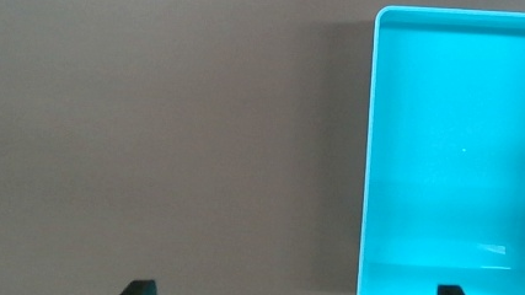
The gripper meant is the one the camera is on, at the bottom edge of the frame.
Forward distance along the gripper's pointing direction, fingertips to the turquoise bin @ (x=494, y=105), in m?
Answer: 0.396 meters
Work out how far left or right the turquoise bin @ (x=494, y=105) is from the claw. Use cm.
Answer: Right by 20.4 centimeters
